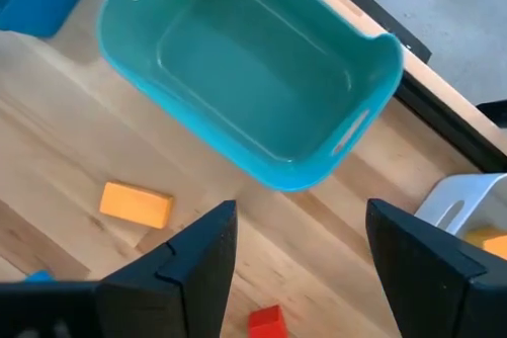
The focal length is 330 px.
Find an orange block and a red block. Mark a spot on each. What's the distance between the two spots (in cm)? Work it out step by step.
Orange block: pixel (135, 203), depth: about 30.6 cm
Red block: pixel (267, 321), depth: about 30.3 cm
Offset across the image: about 16.5 cm
Depth offset = 30.6 - 30.3 = 0.3 cm
Straight-line distance = sqrt(offset across the image^2 + depth offset^2) = sqrt(16.5^2 + 0.3^2) = 16.5 cm
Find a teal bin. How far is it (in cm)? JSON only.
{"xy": [247, 75], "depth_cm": 31.5}
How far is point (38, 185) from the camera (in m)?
0.318
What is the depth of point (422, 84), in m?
0.303
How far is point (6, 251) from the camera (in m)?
0.319
